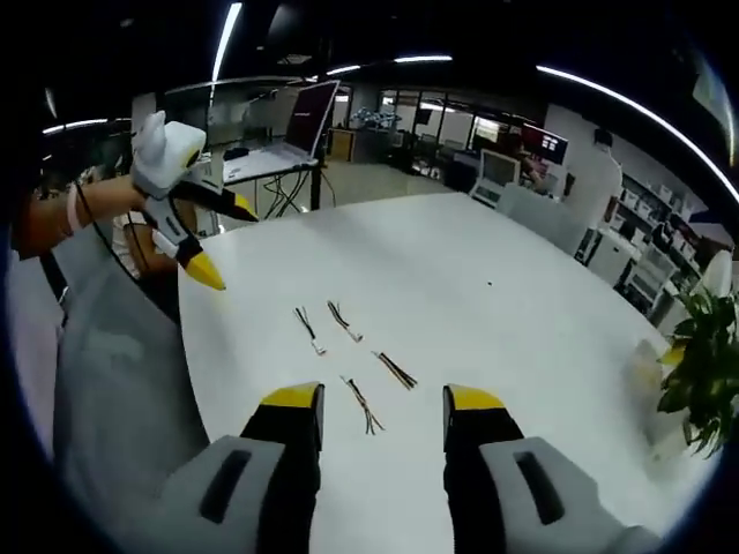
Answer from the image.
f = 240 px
1. Work out whether pixel x=531, y=368 or pixel x=346, y=188 is the more distant one.
Pixel x=346, y=188
2. Tell me the distance from the camera to pixel x=213, y=394. [cm]
23.3 centimeters
3. Please tell me the depth of pixel x=389, y=179 as seen from the camera. [cm]
383.4 centimeters
4. Range to pixel x=564, y=317? [cm]
45.6 centimeters
5. Please give distance of pixel x=346, y=188 from pixel x=300, y=115. [cm]
259.7 centimeters
